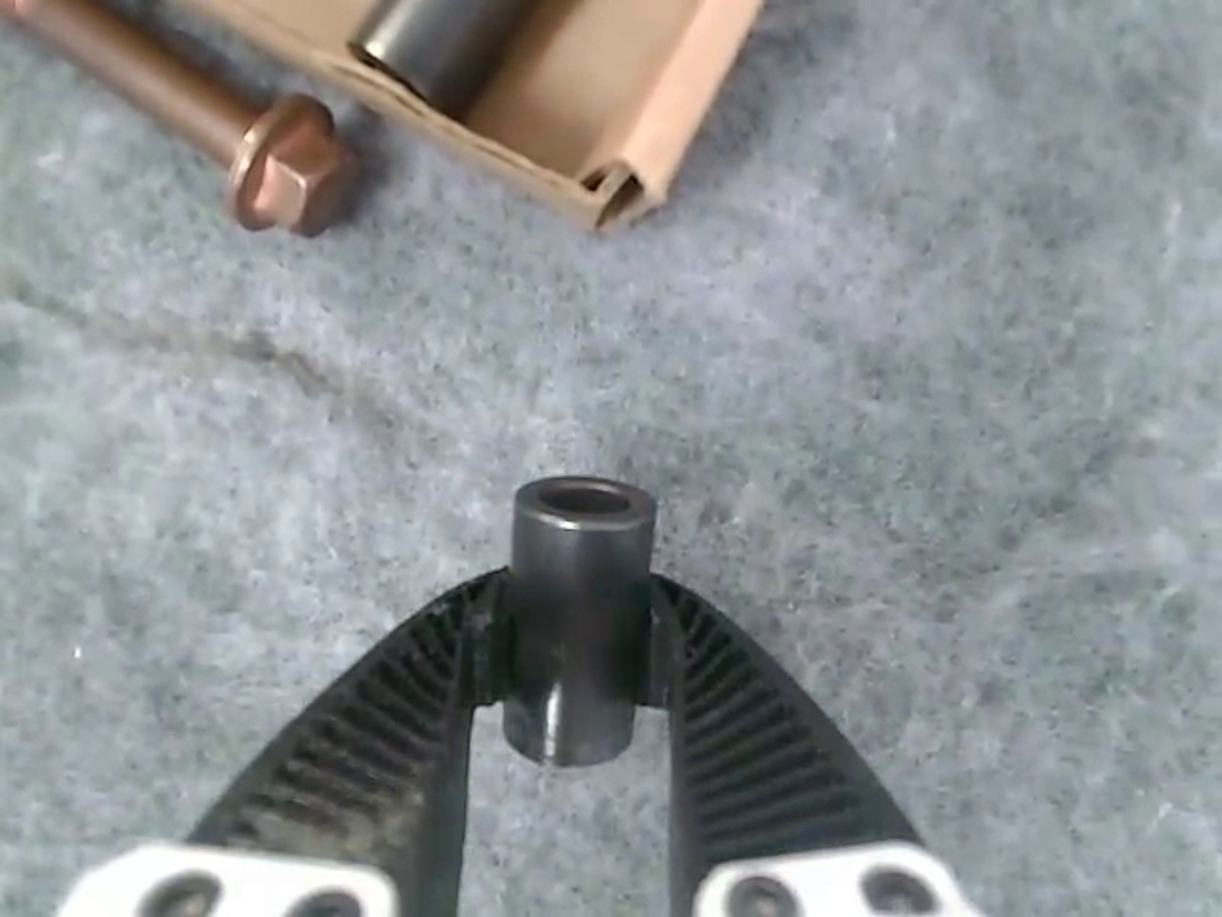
How wide is the sleeve, so I know how far to open the claw? Answer in centimeters. No need to be exact. Answer: 2
Whats the length of the sleeve
Answer in centimeters. No need to be exact. Answer: 4
